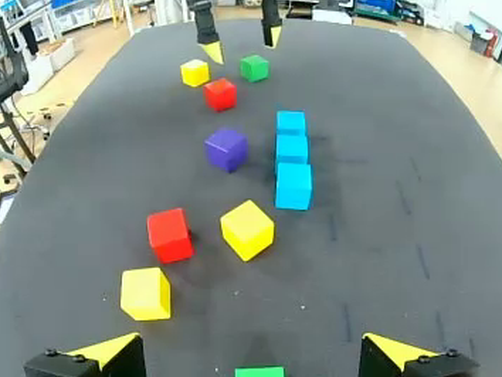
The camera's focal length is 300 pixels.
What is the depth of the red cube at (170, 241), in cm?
24.7
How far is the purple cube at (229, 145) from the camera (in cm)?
30.0
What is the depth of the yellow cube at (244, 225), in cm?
23.7
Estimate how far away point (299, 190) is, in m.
0.26
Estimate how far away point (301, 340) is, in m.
0.21
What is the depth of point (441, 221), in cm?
27.0
